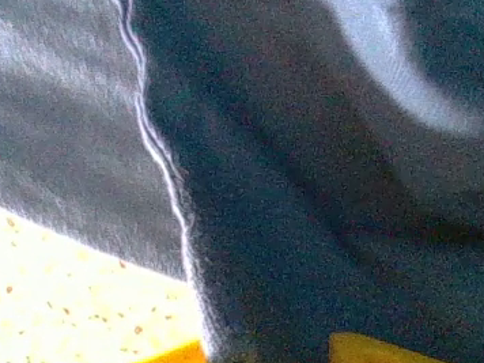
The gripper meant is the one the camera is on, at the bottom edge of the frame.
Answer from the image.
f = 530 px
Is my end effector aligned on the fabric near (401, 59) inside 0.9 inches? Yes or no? No.
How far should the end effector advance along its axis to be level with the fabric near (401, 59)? About 3.4 centimeters.
